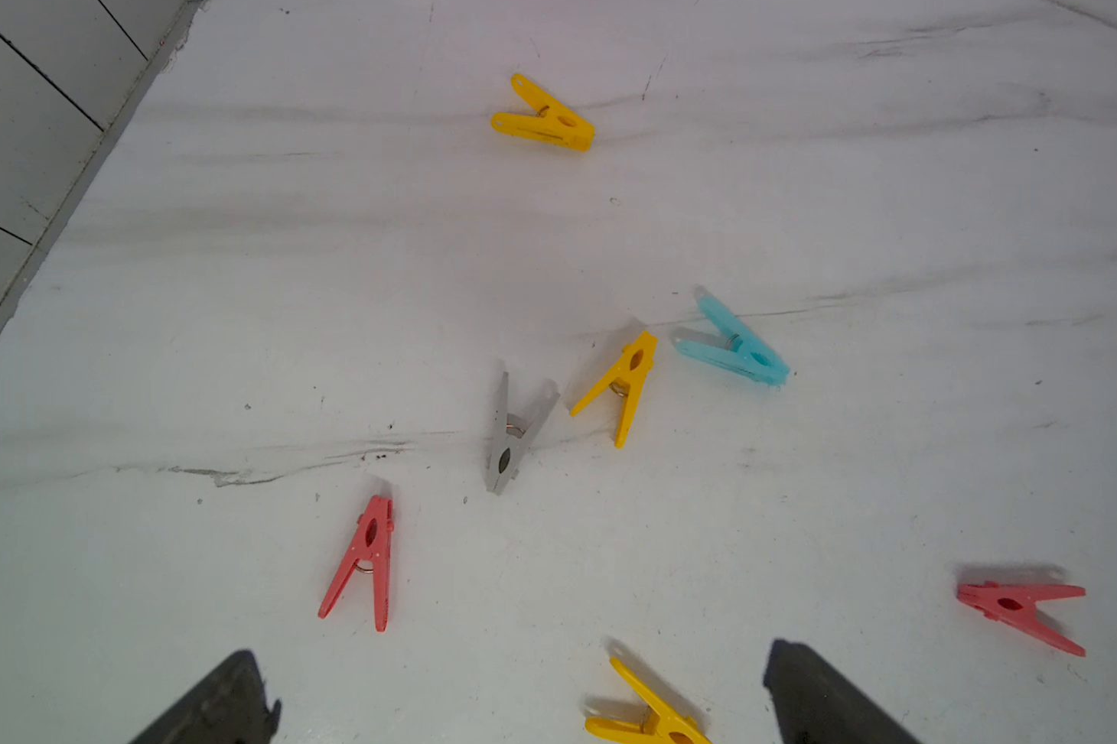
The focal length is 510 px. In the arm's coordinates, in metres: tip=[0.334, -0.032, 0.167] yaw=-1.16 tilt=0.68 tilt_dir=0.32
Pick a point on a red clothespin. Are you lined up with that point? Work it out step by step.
Red clothespin: at (369, 547)
Going straight down, the gripper lands at: (478, 557)
Error right in the picture ~ -0.050 m
Error up in the picture ~ 0.005 m
Picture right, in the arm's axes = (cos(yaw), sin(yaw)) = (cos(-1.16), sin(-1.16)) = (0.399, -0.917)
Picture up, in the arm's axes = (-sin(yaw), cos(yaw)) = (0.917, 0.399)
Move = error right * picture right + error up * picture up = -0.050 * (0.399, -0.917) + 0.005 * (0.917, 0.399) = (-0.015, 0.048) m
Goal = tip + move = (0.334, -0.032) + (-0.015, 0.048) = (0.319, 0.016) m
Distance to move = sqrt((-0.015)**2 + 0.048**2) = 0.050 m
Lined up (within 0.02 m)? 0.050 >= 0.02, so no
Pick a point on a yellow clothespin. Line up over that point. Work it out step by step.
Yellow clothespin: at (553, 127)
Going straight down, the gripper lands at: (478, 557)
Error right in the picture ~ 0.040 m
Error up in the picture ~ 0.210 m
Picture right, in the arm's axes = (cos(yaw), sin(yaw)) = (cos(-1.16), sin(-1.16)) = (0.399, -0.917)
Picture up, in the arm's axes = (-sin(yaw), cos(yaw)) = (0.917, 0.399)
Move = error right * picture right + error up * picture up = 0.040 * (0.399, -0.917) + 0.210 * (0.917, 0.399) = (0.209, 0.047) m
Goal = tip + move = (0.334, -0.032) + (0.209, 0.047) = (0.543, 0.015) m
Distance to move = sqrt(0.209**2 + 0.047**2) = 0.214 m
Lined up before the move (within 0.02 m)? 0.214 >= 0.02, so no
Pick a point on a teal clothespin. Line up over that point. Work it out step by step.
Teal clothespin: at (747, 356)
Going straight down, the gripper lands at: (478, 557)
Error right in the picture ~ 0.135 m
Error up in the picture ~ 0.090 m
Picture right, in the arm's axes = (cos(yaw), sin(yaw)) = (cos(-1.16), sin(-1.16)) = (0.399, -0.917)
Picture up, in the arm's axes = (-sin(yaw), cos(yaw)) = (0.917, 0.399)
Move = error right * picture right + error up * picture up = 0.135 * (0.399, -0.917) + 0.090 * (0.917, 0.399) = (0.136, -0.088) m
Goal = tip + move = (0.334, -0.032) + (0.136, -0.088) = (0.470, -0.120) m
Distance to move = sqrt(0.136**2 + (-0.088)**2) = 0.162 m
Lined up before the move (within 0.02 m)? 0.162 >= 0.02, so no
